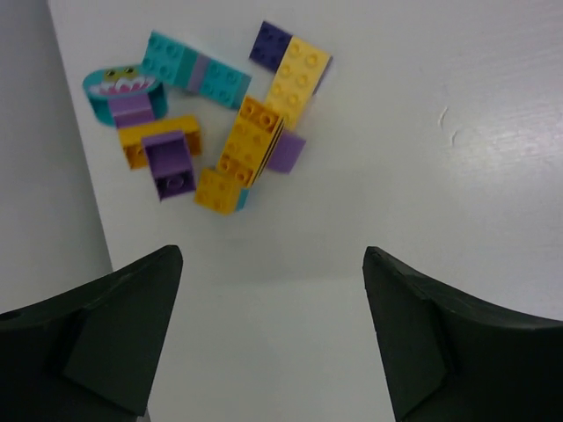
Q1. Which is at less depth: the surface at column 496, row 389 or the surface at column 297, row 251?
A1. surface at column 496, row 389

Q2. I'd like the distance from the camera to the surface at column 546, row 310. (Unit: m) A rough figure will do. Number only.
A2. 0.26

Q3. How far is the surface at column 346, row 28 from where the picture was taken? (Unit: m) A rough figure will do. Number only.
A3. 0.26

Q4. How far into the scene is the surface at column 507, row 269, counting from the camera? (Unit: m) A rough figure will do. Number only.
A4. 0.26

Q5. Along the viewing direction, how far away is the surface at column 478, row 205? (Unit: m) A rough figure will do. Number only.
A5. 0.26

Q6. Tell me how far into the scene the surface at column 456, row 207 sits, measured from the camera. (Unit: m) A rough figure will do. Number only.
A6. 0.26

